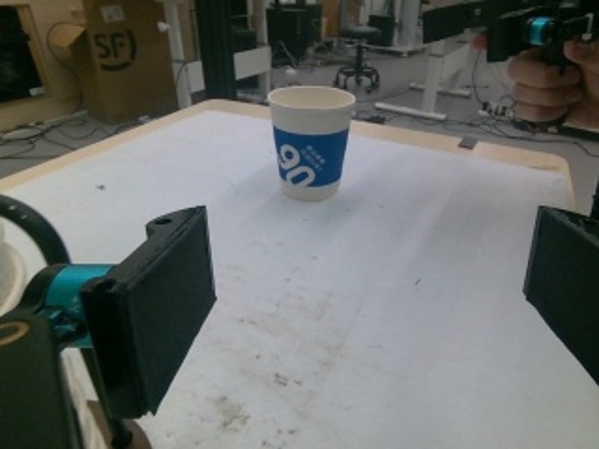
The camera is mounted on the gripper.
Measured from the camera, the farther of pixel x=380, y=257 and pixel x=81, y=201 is pixel x=81, y=201.
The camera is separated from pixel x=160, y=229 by 83 mm.
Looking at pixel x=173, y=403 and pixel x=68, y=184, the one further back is pixel x=68, y=184.
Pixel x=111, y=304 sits 62 mm from the camera.
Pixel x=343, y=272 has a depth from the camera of 299 mm.
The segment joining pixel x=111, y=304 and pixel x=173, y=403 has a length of 174 mm.
